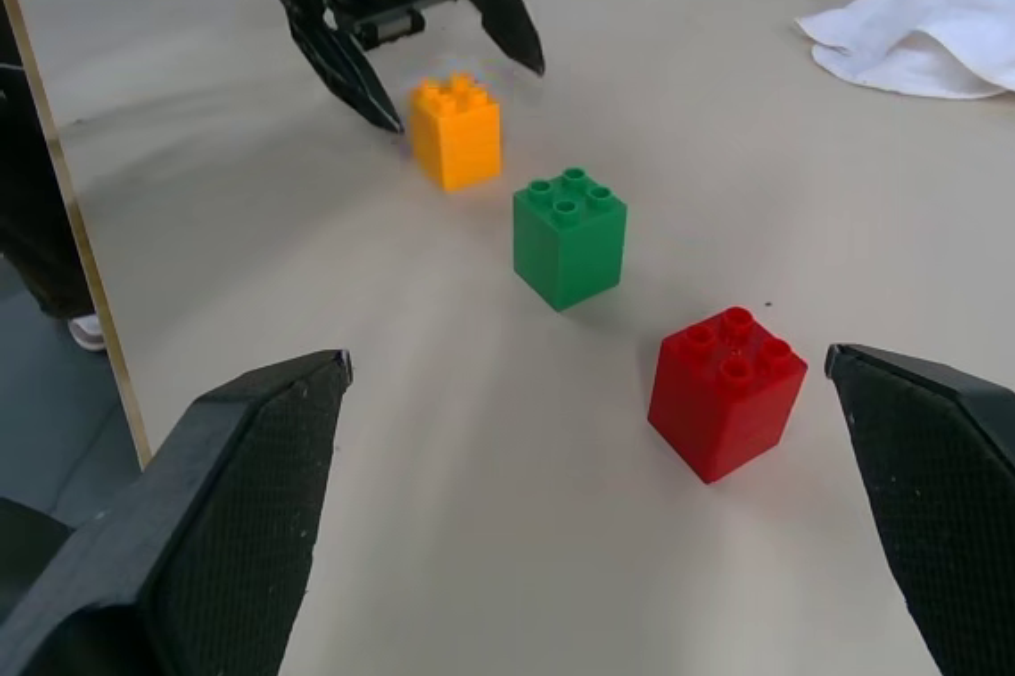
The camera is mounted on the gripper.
Input: How far would I have to move to get from the red cube located at <726, 382> to the orange cube located at <453, 115> in a straight line? [millimeters] Leave out the unit.
Output: 182
Input: Would you mind estimating how wide the orange cube located at <453, 115> is? [millimeters] Leave out the unit.
Output: 41
Input: The orange cube located at <453, 115> — depth? [millimeters] Leave out the unit.
Output: 312
Input: is the red cube located at <726, 382> thinner than 20 mm across
Yes or no?
Output: no
